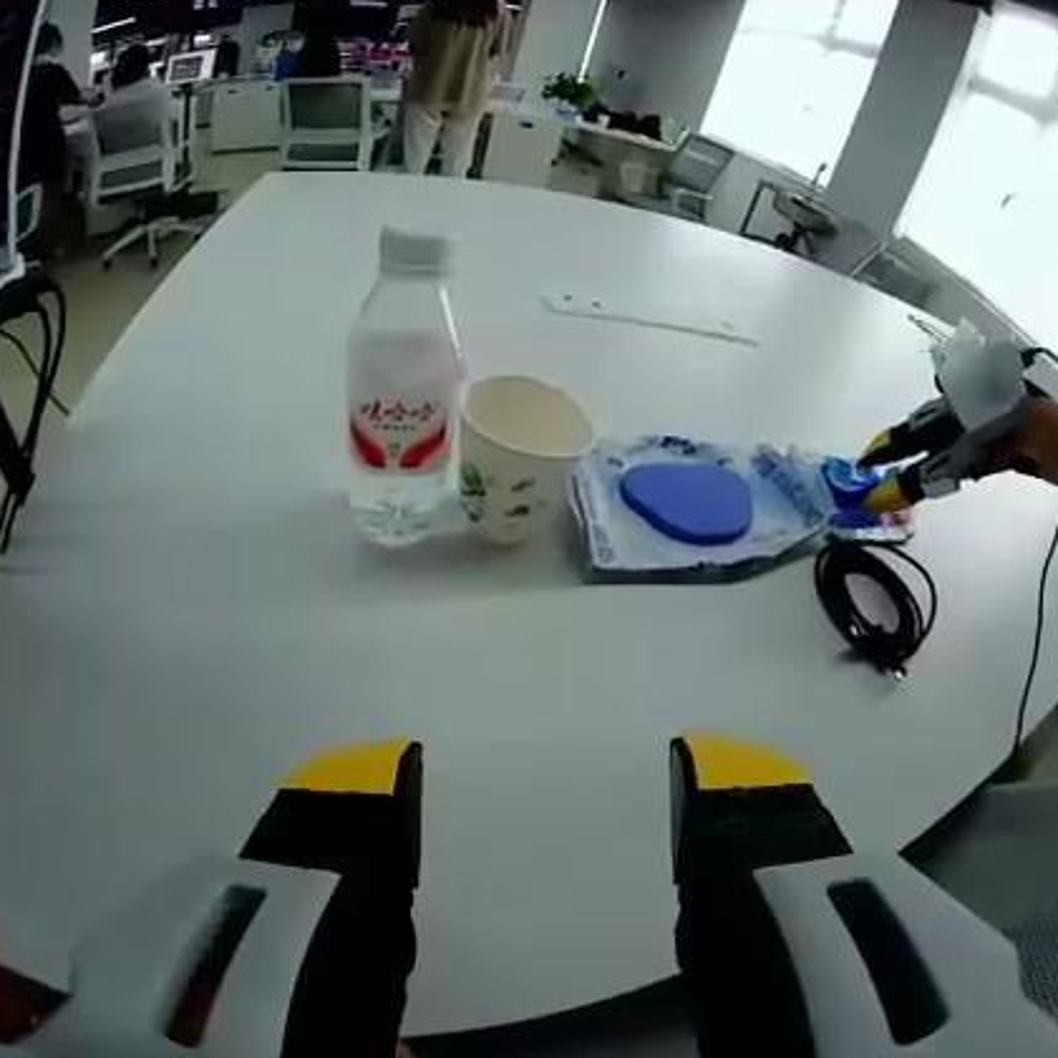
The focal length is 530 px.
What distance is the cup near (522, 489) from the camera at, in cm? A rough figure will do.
28 centimetres.
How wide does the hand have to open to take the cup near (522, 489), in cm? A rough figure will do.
6 centimetres.
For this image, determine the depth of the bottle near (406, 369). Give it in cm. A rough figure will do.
21 centimetres.
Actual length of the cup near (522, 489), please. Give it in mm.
93 millimetres.
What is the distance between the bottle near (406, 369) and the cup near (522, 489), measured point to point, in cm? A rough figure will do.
9 centimetres.
